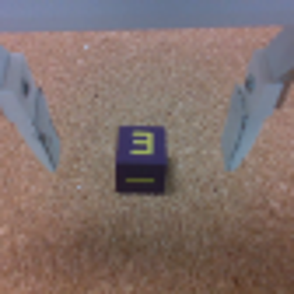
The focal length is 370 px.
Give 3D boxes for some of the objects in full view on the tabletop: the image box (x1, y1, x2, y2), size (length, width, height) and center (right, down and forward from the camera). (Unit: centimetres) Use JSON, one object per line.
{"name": "purple cube", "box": [116, 126, 168, 192], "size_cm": [3.5, 3.4, 3.5], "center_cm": [-0.4, 1.1, 26.5]}

